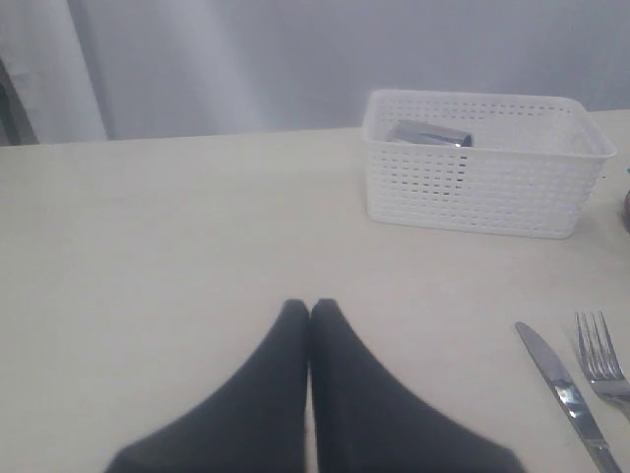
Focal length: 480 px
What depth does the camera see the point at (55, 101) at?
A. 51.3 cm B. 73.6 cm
B

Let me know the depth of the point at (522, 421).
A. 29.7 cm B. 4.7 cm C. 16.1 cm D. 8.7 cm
A

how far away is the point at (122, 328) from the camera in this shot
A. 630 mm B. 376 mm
B

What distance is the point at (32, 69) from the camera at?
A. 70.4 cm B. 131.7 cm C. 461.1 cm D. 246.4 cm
A

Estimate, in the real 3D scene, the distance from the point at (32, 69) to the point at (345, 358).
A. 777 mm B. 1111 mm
A

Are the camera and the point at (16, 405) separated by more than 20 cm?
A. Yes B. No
A

